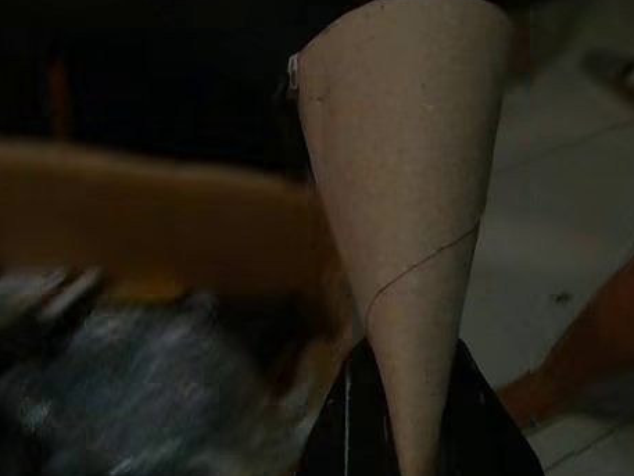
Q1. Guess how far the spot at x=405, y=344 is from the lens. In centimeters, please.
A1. The camera is 7.5 centimeters from the spot at x=405, y=344.

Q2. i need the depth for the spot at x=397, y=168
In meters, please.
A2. 0.084 meters or so.

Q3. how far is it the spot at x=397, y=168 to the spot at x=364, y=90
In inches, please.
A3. Just about 0.6 inches.

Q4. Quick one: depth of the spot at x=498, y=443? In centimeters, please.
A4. The spot at x=498, y=443 sits about 6.9 centimeters away.

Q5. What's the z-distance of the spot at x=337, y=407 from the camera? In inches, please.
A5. Looks like 3.0 inches.

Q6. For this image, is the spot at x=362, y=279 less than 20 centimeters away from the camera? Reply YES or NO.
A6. YES

